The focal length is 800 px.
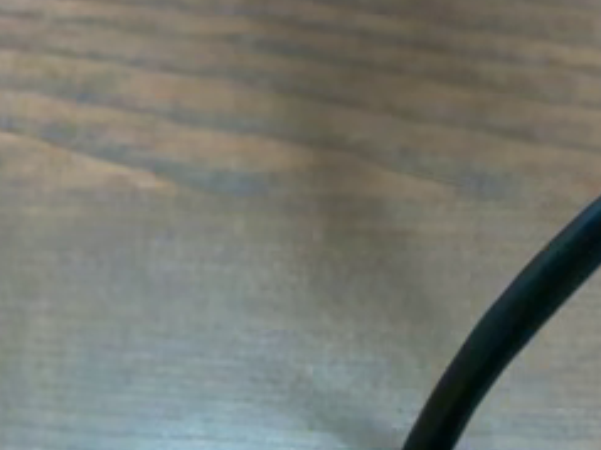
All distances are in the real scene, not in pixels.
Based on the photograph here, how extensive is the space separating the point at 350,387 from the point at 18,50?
14.9 centimetres

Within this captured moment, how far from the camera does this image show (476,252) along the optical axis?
0.25 meters

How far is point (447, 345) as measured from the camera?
0.25 meters

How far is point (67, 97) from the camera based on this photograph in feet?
0.86

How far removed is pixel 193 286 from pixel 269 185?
0.04 meters

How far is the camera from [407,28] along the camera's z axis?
0.26m

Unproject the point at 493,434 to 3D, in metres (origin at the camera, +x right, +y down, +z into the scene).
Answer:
(0.061, 0.066, 0.246)

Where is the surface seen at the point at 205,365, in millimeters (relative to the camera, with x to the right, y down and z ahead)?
(-28, 43, 252)

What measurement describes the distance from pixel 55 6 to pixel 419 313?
0.500 ft

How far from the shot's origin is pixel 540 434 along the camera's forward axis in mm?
245

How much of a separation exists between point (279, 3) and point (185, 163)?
0.06 meters

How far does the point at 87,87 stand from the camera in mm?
263

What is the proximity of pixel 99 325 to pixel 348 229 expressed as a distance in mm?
82

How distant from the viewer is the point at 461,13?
0.857 feet

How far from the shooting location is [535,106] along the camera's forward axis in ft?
0.84

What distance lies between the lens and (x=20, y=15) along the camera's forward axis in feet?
0.87

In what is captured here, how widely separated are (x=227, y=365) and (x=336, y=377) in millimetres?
34

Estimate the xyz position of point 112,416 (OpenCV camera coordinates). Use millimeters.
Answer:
(-56, 58, 251)
